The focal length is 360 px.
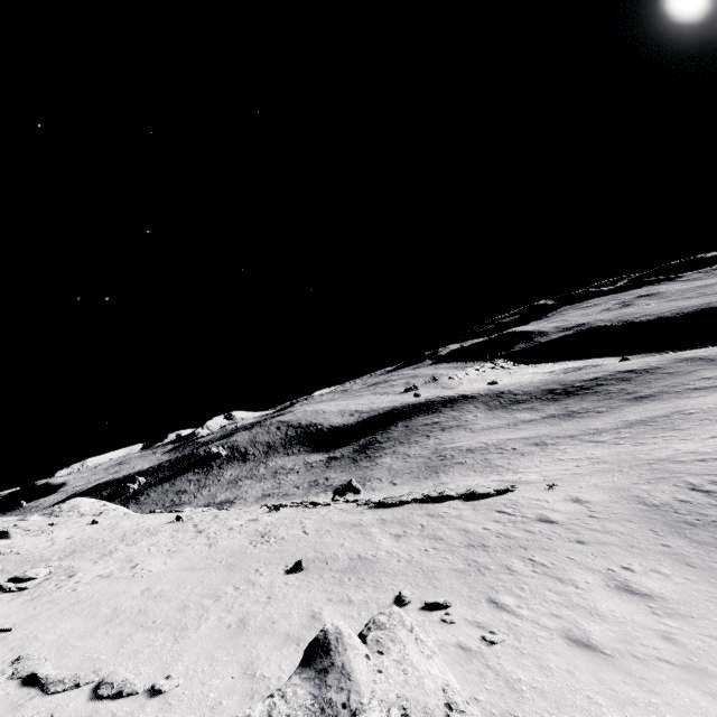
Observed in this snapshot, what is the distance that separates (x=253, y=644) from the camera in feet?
28.5

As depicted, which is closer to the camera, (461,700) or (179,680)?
(461,700)

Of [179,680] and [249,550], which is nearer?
[179,680]

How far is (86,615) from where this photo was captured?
10.7m

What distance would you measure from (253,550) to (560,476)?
21.3 meters

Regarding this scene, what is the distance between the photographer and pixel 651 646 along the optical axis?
777cm

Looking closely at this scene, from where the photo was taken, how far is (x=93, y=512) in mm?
34938

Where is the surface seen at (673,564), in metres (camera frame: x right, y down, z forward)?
(9.75, 6.36, 11.09)

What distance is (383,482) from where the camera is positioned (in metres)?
44.0

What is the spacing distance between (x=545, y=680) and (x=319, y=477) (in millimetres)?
60980

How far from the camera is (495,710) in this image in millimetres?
6270

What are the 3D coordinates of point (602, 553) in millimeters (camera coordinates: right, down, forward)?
(8262, 6629, 12156)

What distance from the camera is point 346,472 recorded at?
60.1 meters

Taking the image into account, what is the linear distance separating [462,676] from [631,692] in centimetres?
297

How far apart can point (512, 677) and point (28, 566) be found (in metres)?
20.6

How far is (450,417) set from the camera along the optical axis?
2911 inches

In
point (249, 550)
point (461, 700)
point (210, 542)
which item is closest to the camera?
point (461, 700)

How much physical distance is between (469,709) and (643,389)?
66.6 m

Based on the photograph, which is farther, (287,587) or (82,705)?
(287,587)

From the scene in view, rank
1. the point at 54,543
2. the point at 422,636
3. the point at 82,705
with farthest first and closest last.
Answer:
1. the point at 54,543
2. the point at 82,705
3. the point at 422,636

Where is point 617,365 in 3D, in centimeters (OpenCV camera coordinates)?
(5412, 152, 7481)

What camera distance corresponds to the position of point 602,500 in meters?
16.8

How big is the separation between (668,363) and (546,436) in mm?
40205
